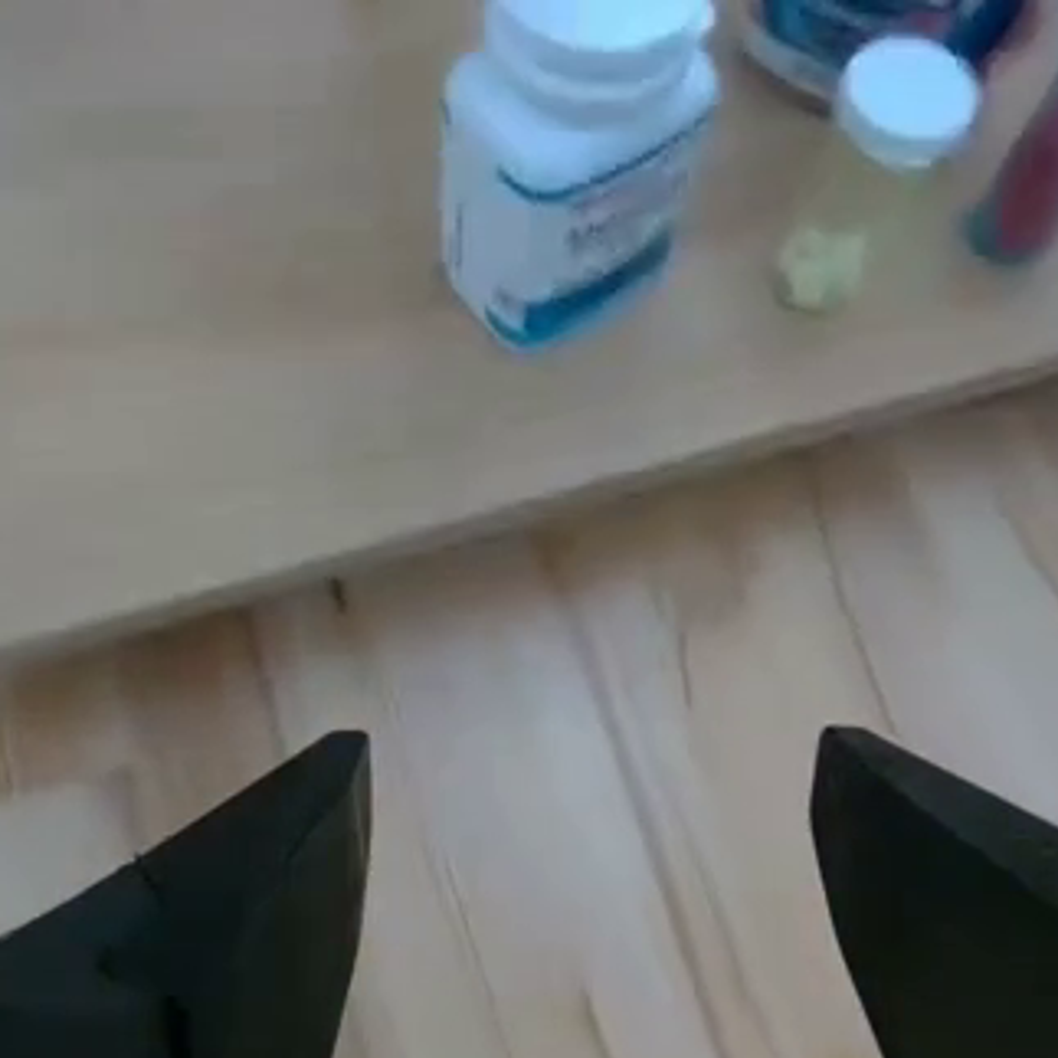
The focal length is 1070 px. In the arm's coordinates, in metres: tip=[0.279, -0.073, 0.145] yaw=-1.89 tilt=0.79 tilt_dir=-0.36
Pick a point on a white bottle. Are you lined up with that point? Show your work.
White bottle: at (584, 93)
Spot straight below the gripper: (527, 943)
Error right in the picture ≈ 0.004 m
Error up in the picture ≈ 0.129 m
Picture right, in the arm's axes = (cos(yaw), sin(yaw)) = (cos(-1.89), sin(-1.89)) = (-0.314, -0.949)
Picture up, in the arm's axes = (-sin(yaw), cos(yaw)) = (0.949, -0.314)
Move = error right × picture right + error up × picture up = 0.004 × (-0.314, -0.949) + 0.129 × (0.949, -0.314) = (0.121, -0.044) m
New position = tip + move = (0.279, -0.073) + (0.121, -0.044) = (0.400, -0.117) m
Length of the move = √(0.121² + (-0.044)²) = 0.129 m
Lined up (within 0.02 m)? 0.129 ≥ 0.02, so no
